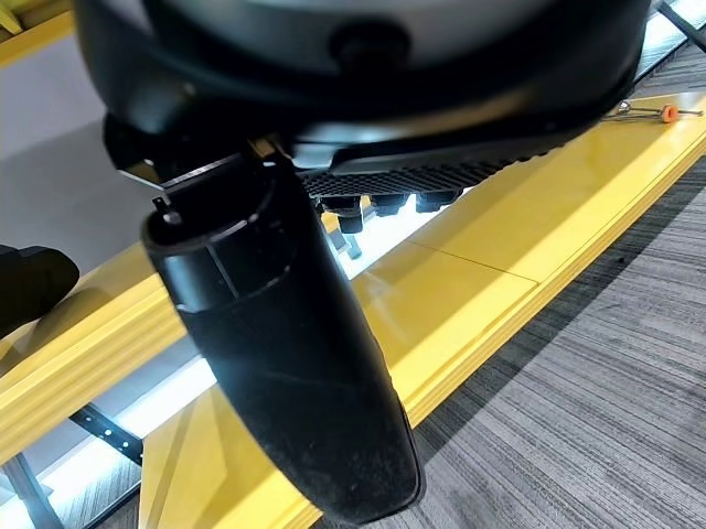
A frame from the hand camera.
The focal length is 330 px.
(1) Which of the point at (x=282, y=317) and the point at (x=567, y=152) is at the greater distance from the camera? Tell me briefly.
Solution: The point at (x=567, y=152).
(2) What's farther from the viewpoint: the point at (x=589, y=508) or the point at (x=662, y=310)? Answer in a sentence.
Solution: The point at (x=662, y=310) sits farther back.
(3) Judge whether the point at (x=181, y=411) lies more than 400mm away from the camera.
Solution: yes
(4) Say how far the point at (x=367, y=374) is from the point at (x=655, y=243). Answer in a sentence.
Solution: It's about 959mm.
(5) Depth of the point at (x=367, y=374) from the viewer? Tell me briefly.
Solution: Estimated at 63mm.
